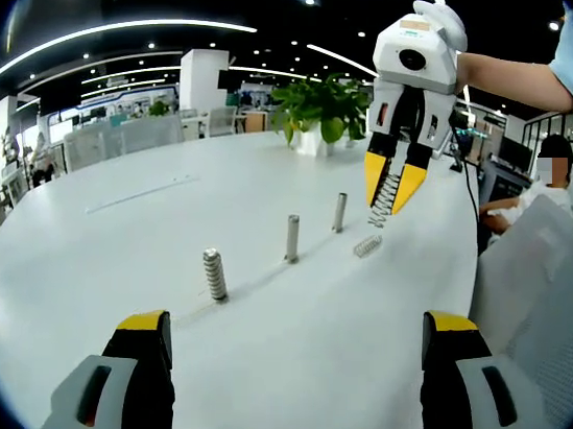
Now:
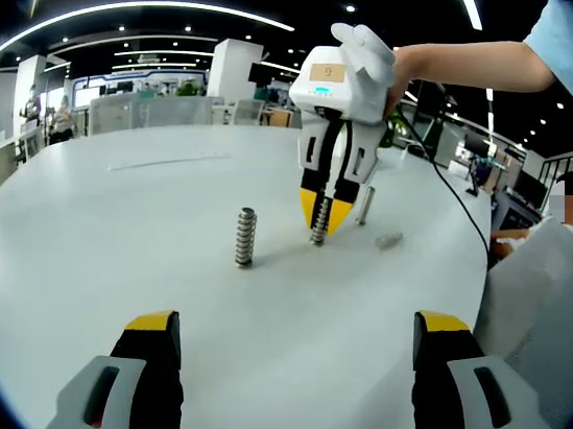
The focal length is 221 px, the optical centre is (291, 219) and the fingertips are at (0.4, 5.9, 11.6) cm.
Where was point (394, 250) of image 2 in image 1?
[374, 254]
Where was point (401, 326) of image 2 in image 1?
[393, 331]
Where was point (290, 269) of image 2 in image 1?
[267, 295]
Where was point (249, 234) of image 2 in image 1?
[218, 272]
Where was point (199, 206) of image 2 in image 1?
[176, 239]
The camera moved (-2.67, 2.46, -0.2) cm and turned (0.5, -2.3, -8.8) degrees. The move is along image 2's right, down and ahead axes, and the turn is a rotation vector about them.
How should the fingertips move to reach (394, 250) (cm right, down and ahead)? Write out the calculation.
Match in image 1: (374, 254)
Lens distortion: small
Without the rotation = (374, 254) rotated by (-0.5, 2.3, 8.8) degrees = (378, 270)
Parallax in y = 270 - 250 = 20 px
Pixels from centre = 270 - 219 = 51 px
Depth = (focal length * move down - pixels from centre * move ahead) / parallax = (221 * 2.46 - 51 * (-0.2)) / 20 = (543.66 - (-10.2)) / 20 = 553.86 / 20 = 27.7 cm
Right of the camera: about 14.1 cm
Down from the camera: about 4.2 cm
Offset = (right, down, depth) - fingertips = (14.1, 4.2, 27.7) - (0.4, 5.9, 11.6) = (13.7, -1.7, 16.1) cm
If I closed now, would that point be between the fingertips? no
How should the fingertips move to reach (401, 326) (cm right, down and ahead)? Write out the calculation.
Match in image 1: (393, 331)
Lens distortion: too large to triangulate
Depth by eye: about 16.6 cm
Right of the camera: about 10.0 cm
Down from the camera: about 9.7 cm
Offset = (right, down, depth) - fingertips = (10.0, 9.7, 16.6) - (0.4, 5.9, 11.6) = (9.6, 3.8, 5.0) cm
If I closed now, would that point be between the fingertips? no
